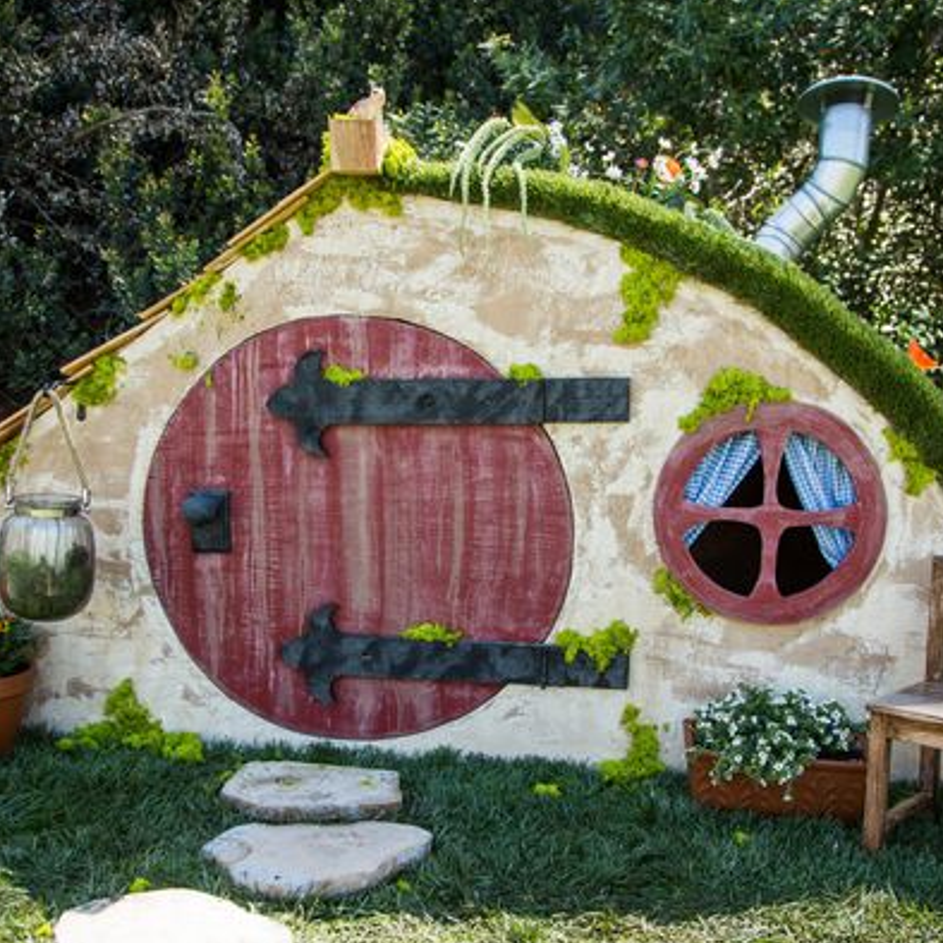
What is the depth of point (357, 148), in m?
4.527
